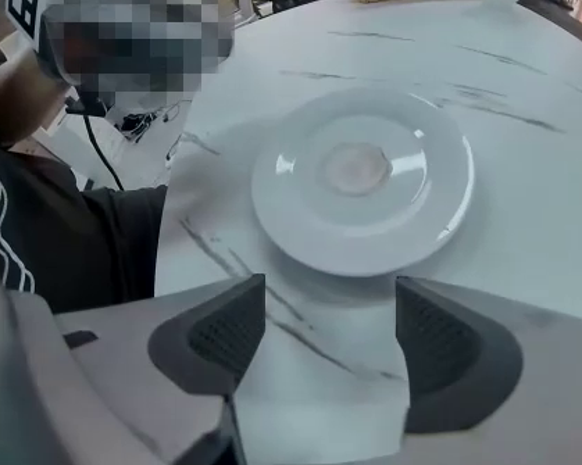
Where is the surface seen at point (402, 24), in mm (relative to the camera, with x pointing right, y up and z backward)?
(162, 315, -191)

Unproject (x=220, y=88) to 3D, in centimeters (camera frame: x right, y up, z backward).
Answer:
(-12.0, 21.6, -27.6)

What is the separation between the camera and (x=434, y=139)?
13.0cm

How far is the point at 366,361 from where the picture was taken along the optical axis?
0.12 metres

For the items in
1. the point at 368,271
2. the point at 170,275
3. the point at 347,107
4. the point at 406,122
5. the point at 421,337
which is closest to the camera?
the point at 421,337

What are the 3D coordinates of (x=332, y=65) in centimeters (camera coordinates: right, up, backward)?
(4.5, 20.4, -20.3)

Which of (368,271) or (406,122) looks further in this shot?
(406,122)

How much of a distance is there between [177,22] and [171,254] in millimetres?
188

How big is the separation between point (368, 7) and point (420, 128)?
0.36m

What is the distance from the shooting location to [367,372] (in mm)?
113

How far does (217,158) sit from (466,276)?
0.24m

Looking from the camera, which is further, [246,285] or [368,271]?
[368,271]

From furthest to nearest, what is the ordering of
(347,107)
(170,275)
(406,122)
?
(170,275) → (347,107) → (406,122)

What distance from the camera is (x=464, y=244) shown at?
108 mm

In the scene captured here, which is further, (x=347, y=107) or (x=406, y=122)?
(x=347, y=107)

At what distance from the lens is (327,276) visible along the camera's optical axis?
0.454 feet

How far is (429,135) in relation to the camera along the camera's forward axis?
5.19 inches

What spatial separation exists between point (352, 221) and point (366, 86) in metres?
0.15

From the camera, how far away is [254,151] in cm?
19.7

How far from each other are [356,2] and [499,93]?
15.67 inches

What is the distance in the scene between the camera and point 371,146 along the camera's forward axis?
14.9 centimetres

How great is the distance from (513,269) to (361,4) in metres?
0.52

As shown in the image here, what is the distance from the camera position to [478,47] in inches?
5.20
